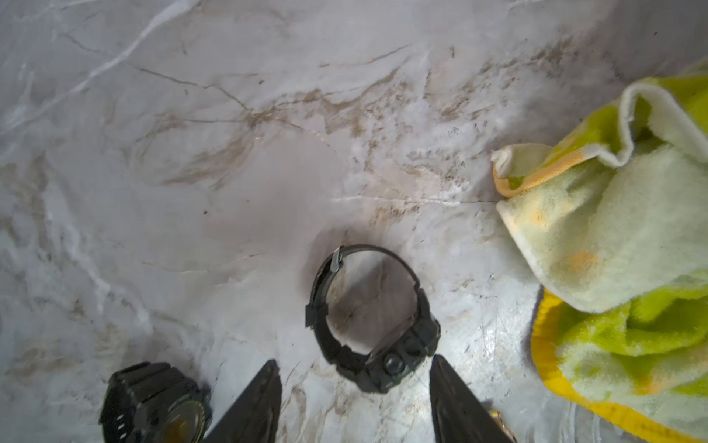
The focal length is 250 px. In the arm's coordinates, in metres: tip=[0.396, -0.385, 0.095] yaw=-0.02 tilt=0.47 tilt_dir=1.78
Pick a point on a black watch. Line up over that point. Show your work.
Black watch: at (377, 371)
Where the gripper would land: (362, 304)
Error right in the picture ~ 0.010 m
Error up in the picture ~ -0.017 m
Picture right, in the arm's axes = (cos(yaw), sin(yaw)) = (cos(-0.02), sin(-0.02)) = (1.000, -0.020)
Picture up, in the arm's axes = (-sin(yaw), cos(yaw)) = (0.020, 1.000)
Move = error right * picture right + error up * picture up = 0.010 * (1.000, -0.020) + (-0.017) * (0.020, 1.000) = (0.010, -0.017) m
Goal = tip + move = (0.396, -0.385) + (0.010, -0.017) = (0.406, -0.402) m
Length of the move = sqrt(0.010**2 + (-0.017)**2) = 0.01972 m
Lined up before the move (within 0.02 m)? 0.01972 < 0.02, so yes
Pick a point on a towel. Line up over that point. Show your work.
Towel: at (603, 211)
Where the gripper would land: (362, 304)
Error right in the picture ~ 0.119 m
Error up in the picture ~ 0.058 m
Picture right, in the arm's axes = (cos(yaw), sin(yaw)) = (cos(-0.02), sin(-0.02)) = (1.000, -0.020)
Picture up, in the arm's axes = (-sin(yaw), cos(yaw)) = (0.020, 1.000)
Move = error right * picture right + error up * picture up = 0.119 * (1.000, -0.020) + 0.058 * (0.020, 1.000) = (0.120, 0.056) m
Goal = tip + move = (0.396, -0.385) + (0.120, 0.056) = (0.516, -0.329) m
Length of the move = sqrt(0.120**2 + 0.056**2) = 0.132 m
Lined up before the move (within 0.02 m)? 0.132 >= 0.02, so no
